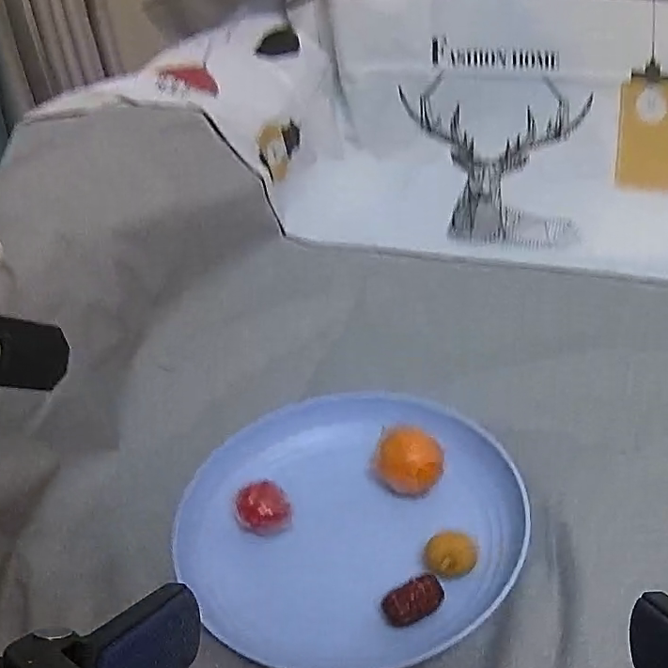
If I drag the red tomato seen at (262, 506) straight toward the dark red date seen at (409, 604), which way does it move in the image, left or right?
right
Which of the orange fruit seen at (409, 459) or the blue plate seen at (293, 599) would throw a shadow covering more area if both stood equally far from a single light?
the blue plate
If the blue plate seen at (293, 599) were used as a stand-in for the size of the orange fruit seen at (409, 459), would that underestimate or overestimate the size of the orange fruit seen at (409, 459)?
overestimate
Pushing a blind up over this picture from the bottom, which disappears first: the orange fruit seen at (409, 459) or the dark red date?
the dark red date
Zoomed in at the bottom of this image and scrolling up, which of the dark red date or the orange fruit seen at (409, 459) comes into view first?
the dark red date
